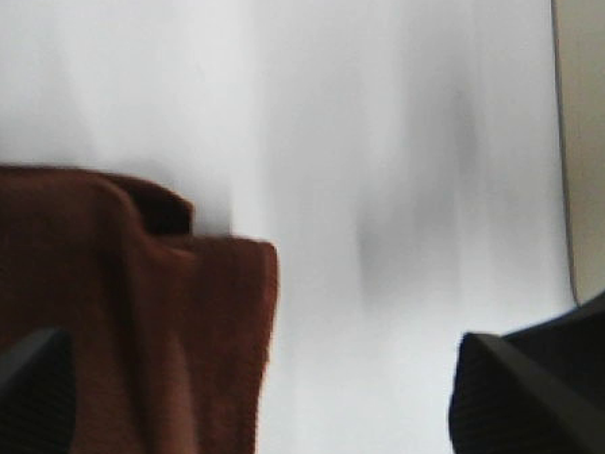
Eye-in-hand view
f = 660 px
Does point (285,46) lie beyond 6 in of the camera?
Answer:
Yes
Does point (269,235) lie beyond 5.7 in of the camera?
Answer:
Yes
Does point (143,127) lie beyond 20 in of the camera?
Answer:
No
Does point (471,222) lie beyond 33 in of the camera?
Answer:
No
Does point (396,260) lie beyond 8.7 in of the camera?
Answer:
Yes
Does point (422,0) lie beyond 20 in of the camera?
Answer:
No
